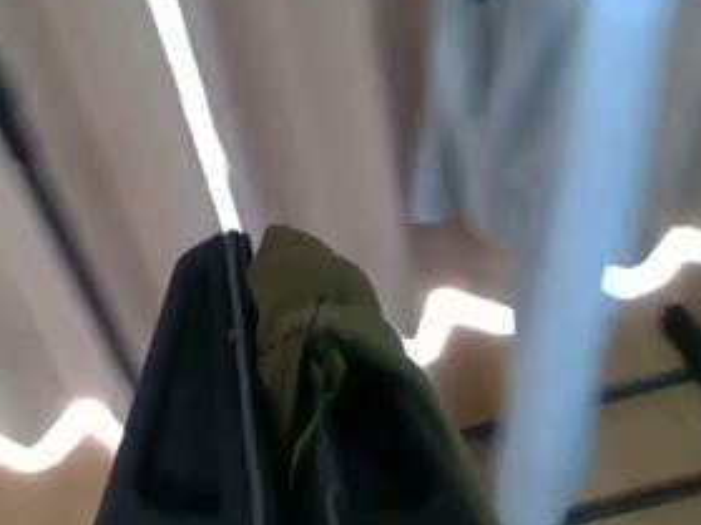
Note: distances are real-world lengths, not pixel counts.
The Euclidean distance from the spot at pixel [33, 380] to the spot at pixel [237, 151] measures 48.2 cm.
Comparing how far the spot at pixel [687, 194] and the spot at pixel [290, 13] are from the camera, the nearer is the spot at pixel [290, 13].
The range from the camera to the spot at pixel [616, 375] is 124.7 cm.
When the spot at pixel [453, 237] and the spot at pixel [237, 151] are compared by camera distance, the farther is the spot at pixel [453, 237].
From the lens, the spot at pixel [33, 380] is about 111.3 cm away.
